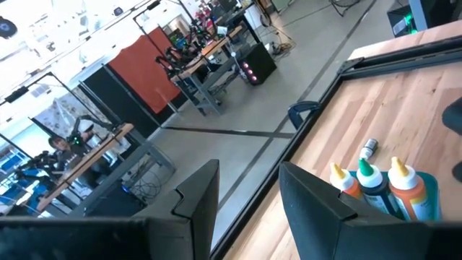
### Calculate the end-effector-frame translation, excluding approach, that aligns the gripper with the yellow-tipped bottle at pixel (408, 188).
Right: 7.7 inches, down: 3.9 inches

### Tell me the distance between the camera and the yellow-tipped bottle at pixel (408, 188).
10.7 inches

